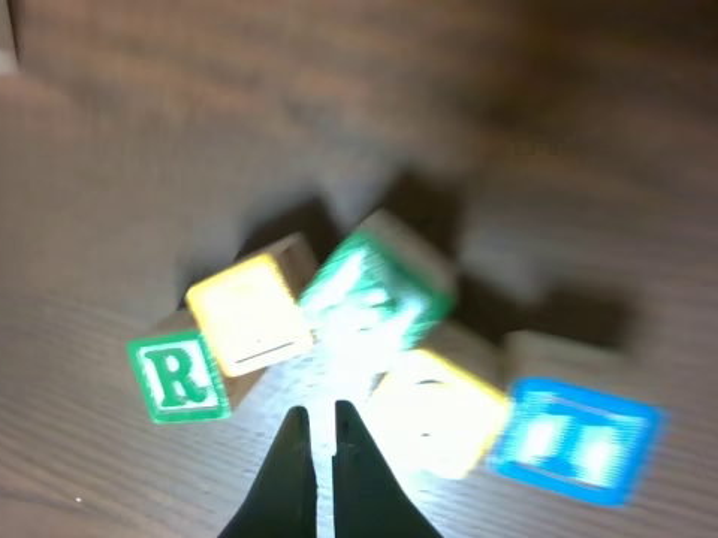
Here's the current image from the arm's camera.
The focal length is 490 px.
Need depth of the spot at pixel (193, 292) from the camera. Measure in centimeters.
13.7 centimeters
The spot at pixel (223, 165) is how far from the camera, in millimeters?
157 millimeters
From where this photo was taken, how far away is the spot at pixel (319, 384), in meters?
0.171 meters
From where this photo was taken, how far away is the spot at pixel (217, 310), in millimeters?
136 millimeters
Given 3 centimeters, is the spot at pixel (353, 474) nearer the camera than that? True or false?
false
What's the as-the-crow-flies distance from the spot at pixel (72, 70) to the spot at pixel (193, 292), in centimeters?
9.4 centimeters
